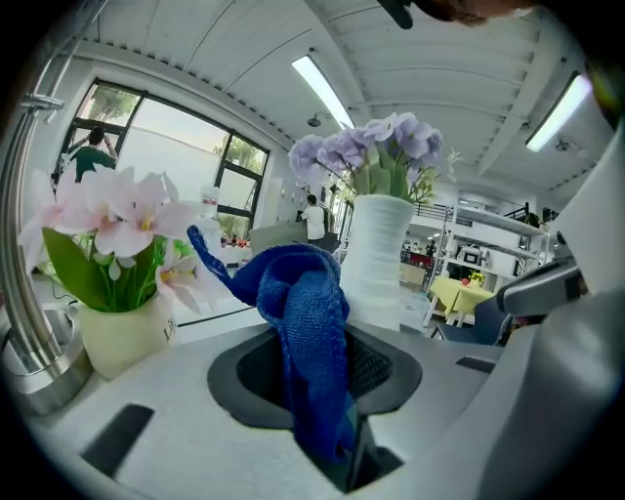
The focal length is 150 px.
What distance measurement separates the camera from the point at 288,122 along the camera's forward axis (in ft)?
7.415

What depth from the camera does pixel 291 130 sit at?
8.221 feet

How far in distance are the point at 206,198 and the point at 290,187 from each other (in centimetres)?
158.5

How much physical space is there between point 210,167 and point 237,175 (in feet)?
1.857

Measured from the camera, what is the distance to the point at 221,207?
2462 mm

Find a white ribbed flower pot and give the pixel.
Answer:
[376, 259]

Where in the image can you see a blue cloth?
(303, 321)

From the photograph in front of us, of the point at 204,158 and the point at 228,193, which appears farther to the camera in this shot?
the point at 228,193

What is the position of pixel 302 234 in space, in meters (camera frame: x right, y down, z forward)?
(-0.220, -0.280, 2.963)

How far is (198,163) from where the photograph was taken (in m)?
1.900

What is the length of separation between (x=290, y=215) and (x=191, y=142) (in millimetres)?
2265

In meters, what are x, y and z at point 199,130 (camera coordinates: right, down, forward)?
(-1.904, -1.992, 1.703)

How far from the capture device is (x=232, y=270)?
242.2 centimetres

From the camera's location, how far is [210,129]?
6.019 ft

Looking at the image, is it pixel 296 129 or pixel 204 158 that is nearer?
pixel 204 158

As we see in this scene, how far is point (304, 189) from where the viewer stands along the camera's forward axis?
10.432 feet

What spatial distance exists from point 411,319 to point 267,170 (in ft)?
12.580

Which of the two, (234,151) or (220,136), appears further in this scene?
(234,151)

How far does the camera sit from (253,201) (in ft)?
9.740
